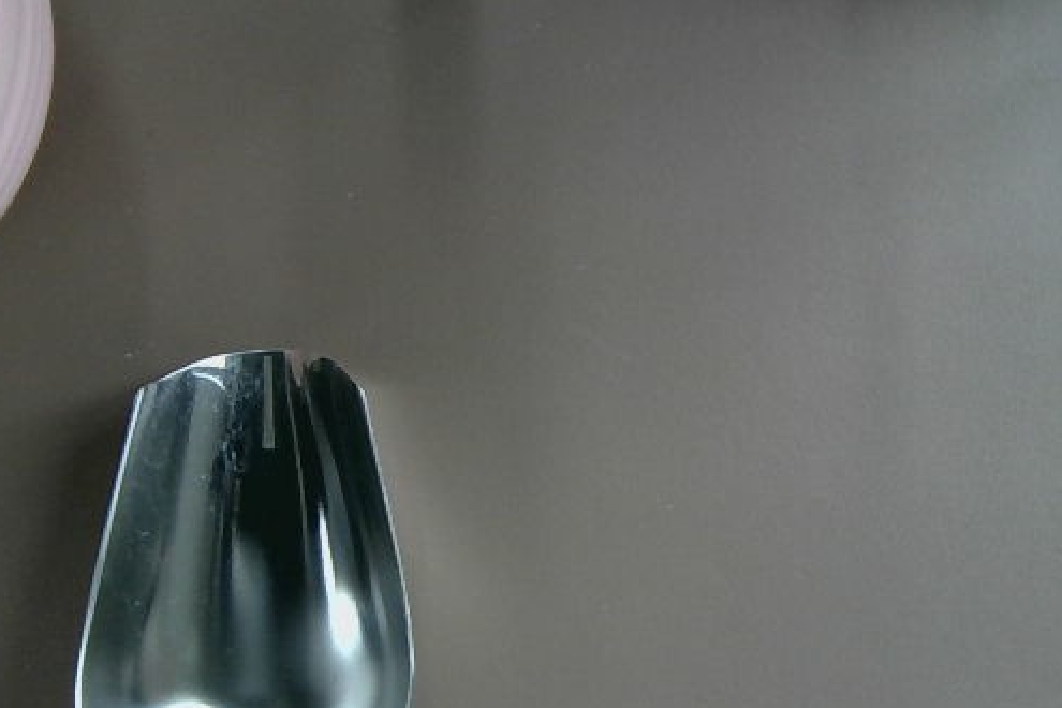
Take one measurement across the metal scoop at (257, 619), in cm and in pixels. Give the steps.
Physical size ≈ 9.6 cm
Edges: (94, 589), (410, 648)
Size in the image = √((410 − 94)² + (648 − 589)²) = 321 px
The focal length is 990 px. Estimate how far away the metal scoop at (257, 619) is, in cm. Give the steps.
Distance from the camera = focal length × physical size ÷ size in the image = 990 × 9.6 ÷ 321 = 29.6 cm
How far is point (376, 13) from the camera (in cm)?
32.9
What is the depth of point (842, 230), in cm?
33.8
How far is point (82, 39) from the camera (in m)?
0.33
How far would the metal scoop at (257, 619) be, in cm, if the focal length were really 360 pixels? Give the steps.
Distance from the camera = focal length × physical size ÷ size in the image = 360 × 9.6 ÷ 321 = 10.8 cm
